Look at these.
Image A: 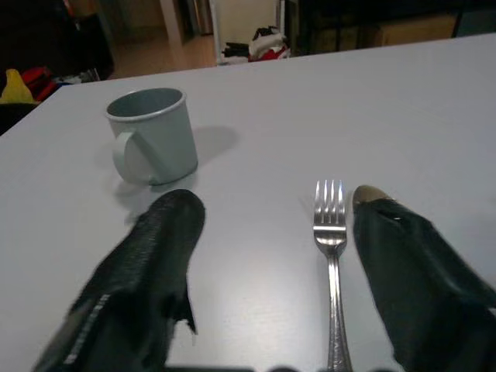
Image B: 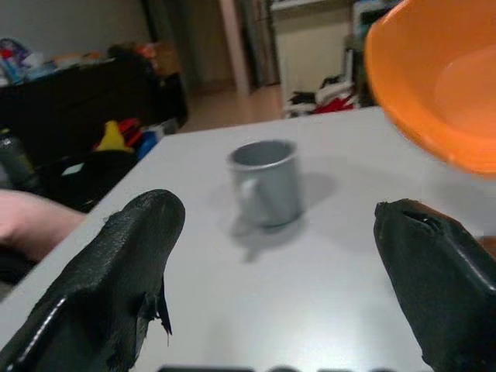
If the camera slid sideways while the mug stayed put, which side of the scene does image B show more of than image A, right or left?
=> left
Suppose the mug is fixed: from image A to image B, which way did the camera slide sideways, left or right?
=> left
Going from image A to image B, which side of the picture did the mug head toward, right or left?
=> right
